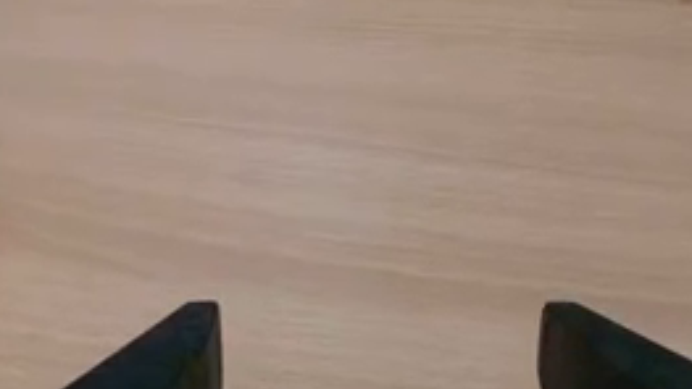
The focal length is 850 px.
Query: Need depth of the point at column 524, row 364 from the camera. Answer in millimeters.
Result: Roughly 245 mm.
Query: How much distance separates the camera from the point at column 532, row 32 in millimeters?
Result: Approximately 323 mm.
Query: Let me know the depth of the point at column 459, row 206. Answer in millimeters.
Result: That's 276 mm.
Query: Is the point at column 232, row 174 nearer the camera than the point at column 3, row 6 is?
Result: Yep
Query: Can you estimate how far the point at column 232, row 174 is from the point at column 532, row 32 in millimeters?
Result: Looks like 126 mm.
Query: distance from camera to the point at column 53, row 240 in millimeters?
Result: It's about 265 mm away.
